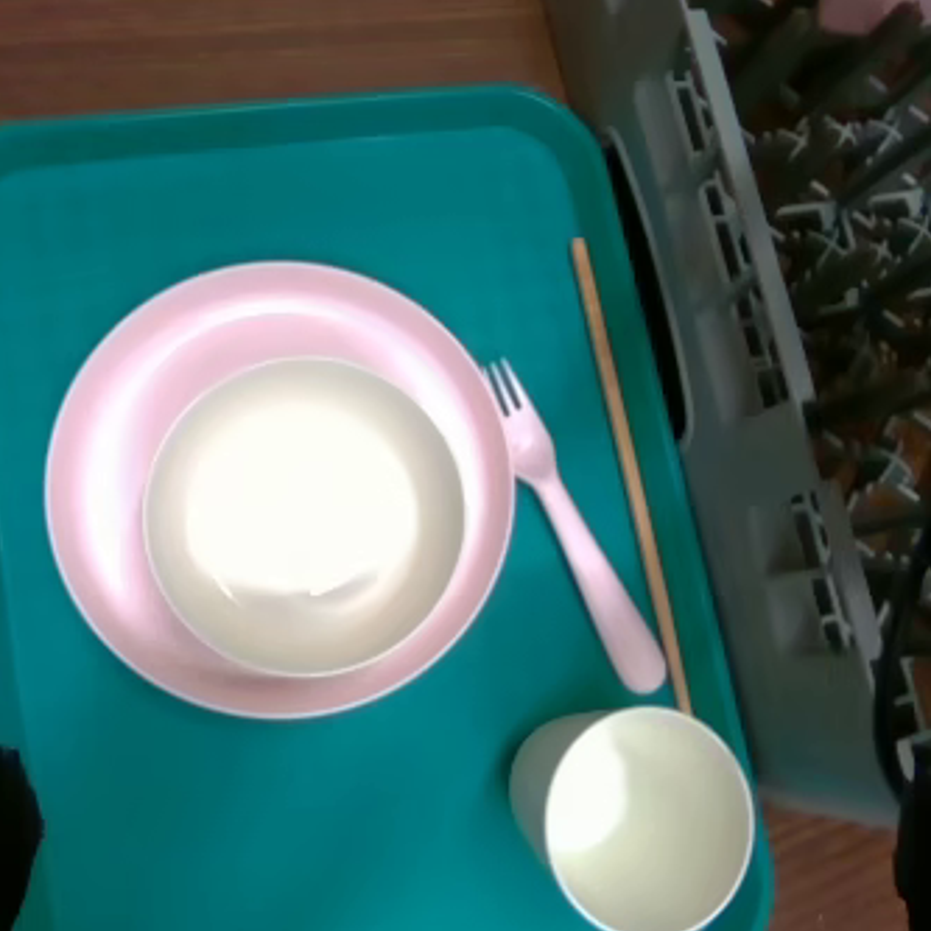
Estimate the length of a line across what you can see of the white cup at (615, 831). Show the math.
Physical size: about 8.2 cm
Opposite edges: (551, 874), (730, 755)
Apparent size = sqrt((730 - 551)^2 + (874 - 755)^2) = 215 px
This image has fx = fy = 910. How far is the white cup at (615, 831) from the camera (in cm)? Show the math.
Depth = focal length * physical size / apparent size = 910 * 8.2 / 215 = 34.7 cm
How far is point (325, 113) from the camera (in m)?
0.40
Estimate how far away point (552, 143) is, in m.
0.43
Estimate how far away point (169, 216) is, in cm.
39.2
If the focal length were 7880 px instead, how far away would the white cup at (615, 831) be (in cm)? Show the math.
Depth = focal length * physical size / apparent size = 7880 * 8.2 / 215 = 300.5 cm
